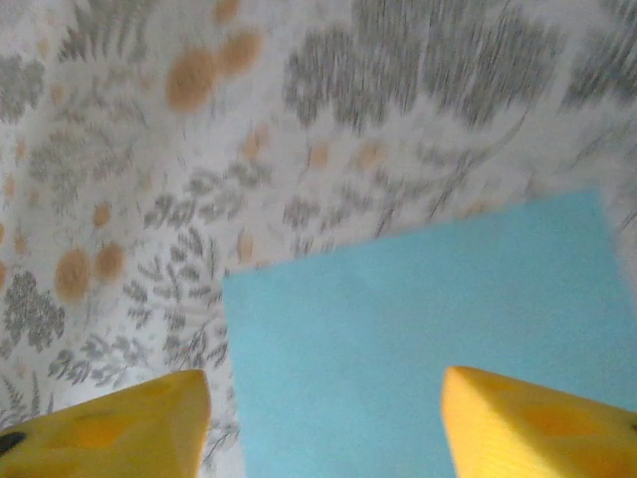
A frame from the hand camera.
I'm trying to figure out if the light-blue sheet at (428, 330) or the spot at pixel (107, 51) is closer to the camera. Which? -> light-blue sheet at (428, 330)
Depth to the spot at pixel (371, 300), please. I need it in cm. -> 19.6
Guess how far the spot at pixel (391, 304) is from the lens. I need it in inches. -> 7.6
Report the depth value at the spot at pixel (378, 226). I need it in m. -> 0.199
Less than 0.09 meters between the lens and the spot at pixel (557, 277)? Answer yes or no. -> no
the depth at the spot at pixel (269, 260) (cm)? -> 22.4
